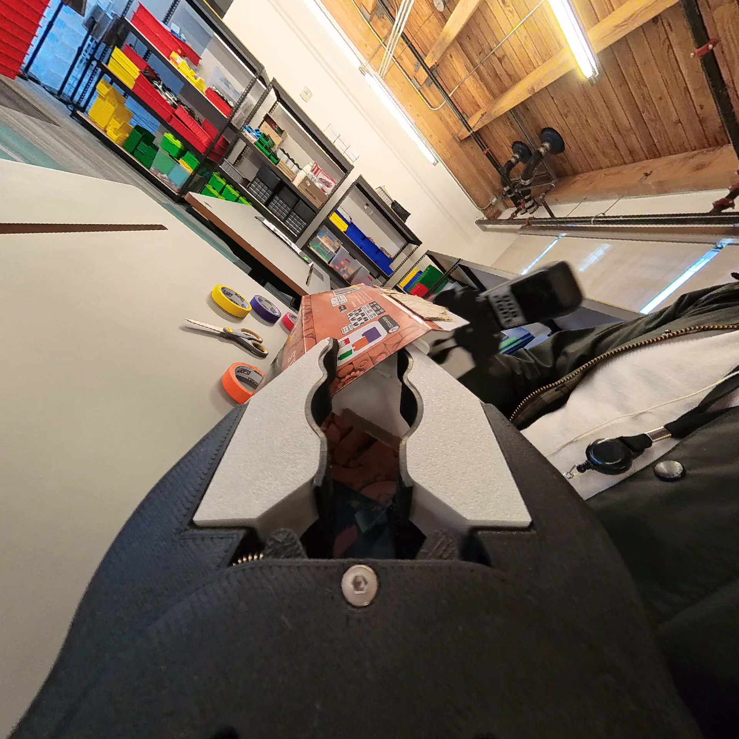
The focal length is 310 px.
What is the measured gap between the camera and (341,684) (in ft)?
0.13

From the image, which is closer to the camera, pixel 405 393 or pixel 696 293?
pixel 405 393

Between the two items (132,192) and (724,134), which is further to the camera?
(724,134)

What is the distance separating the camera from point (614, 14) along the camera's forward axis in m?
2.09

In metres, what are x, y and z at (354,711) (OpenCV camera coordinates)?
(-0.002, 0.043, 0.039)

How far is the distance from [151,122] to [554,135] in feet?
15.14

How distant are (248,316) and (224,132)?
4124 mm

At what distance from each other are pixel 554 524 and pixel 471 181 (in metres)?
5.69

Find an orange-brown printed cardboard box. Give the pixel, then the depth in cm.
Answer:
(360, 316), 16.0 cm

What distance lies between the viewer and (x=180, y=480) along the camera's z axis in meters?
0.07

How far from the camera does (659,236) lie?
7.859 ft

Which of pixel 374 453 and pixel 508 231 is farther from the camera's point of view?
pixel 508 231

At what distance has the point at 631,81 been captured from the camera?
2423 mm

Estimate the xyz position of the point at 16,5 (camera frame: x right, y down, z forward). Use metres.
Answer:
(-3.008, -3.096, 2.641)

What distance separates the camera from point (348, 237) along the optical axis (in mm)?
4280

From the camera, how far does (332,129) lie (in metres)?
3.91

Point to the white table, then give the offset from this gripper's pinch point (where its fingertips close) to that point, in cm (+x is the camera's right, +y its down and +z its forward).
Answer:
[100, 360], offset (-34.8, 0.2, 24.8)

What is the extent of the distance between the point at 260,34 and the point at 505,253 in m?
4.04

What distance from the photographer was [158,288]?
24.86 inches
